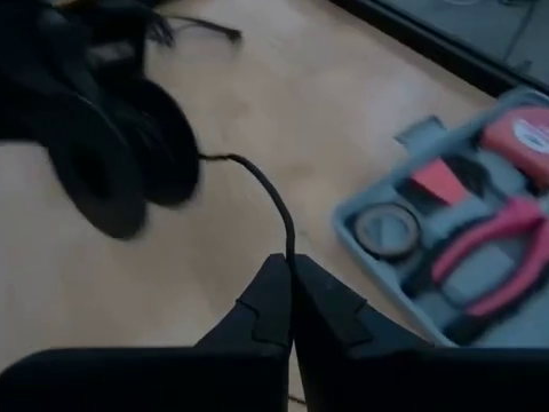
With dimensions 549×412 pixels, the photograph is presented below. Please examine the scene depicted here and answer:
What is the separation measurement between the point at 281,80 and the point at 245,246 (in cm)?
18.8

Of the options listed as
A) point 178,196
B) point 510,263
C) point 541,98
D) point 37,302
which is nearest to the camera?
point 178,196

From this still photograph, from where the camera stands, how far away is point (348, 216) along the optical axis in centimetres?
26.0

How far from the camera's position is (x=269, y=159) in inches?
12.70

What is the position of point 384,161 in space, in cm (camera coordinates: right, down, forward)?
(9.0, -3.6, 30.9)

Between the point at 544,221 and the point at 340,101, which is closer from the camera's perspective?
the point at 544,221

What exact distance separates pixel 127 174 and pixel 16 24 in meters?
0.124

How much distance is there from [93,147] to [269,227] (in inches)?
6.28

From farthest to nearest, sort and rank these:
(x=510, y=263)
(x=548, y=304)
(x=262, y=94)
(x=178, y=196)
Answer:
(x=262, y=94) → (x=510, y=263) → (x=548, y=304) → (x=178, y=196)

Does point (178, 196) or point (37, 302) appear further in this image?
point (37, 302)

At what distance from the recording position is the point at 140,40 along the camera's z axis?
0.257 metres

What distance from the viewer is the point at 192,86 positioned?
1.268ft

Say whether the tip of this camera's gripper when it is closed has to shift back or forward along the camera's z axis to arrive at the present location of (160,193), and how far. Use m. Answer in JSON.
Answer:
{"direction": "forward", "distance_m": 0.049}

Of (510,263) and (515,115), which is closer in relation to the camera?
(510,263)

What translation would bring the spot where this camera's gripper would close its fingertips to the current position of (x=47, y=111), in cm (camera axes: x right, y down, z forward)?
(-11.0, -6.3, 5.7)

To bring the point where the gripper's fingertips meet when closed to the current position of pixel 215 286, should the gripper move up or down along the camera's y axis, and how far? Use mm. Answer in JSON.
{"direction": "down", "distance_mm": 38}

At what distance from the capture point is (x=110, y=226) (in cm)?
16.2

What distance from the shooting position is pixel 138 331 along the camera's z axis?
0.249 metres

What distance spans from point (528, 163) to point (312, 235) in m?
0.157

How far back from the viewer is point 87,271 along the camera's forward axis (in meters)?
0.278

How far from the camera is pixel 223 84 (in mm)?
384

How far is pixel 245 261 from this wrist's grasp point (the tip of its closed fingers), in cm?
16.5

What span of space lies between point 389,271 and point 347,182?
8.9cm

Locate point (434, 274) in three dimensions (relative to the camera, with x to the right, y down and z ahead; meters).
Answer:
(0.097, 0.042, 0.231)

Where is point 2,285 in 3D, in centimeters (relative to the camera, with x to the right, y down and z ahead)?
(-21.3, 6.2, 27.7)

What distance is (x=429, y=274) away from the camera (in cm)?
23.2

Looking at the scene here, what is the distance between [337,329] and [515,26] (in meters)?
2.041
